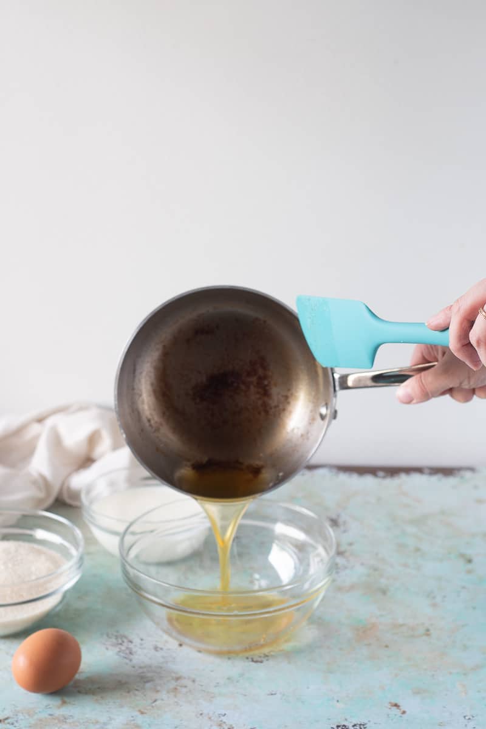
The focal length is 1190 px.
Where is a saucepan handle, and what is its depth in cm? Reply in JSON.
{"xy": [378, 376], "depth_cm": 91.2}
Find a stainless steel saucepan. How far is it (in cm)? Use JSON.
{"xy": [229, 387], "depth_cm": 93.5}
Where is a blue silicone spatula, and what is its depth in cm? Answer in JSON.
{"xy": [354, 331], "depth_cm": 87.0}
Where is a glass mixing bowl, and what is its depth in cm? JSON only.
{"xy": [256, 575], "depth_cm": 102.4}
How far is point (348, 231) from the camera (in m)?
1.222
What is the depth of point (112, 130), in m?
1.200
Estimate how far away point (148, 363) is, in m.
0.932
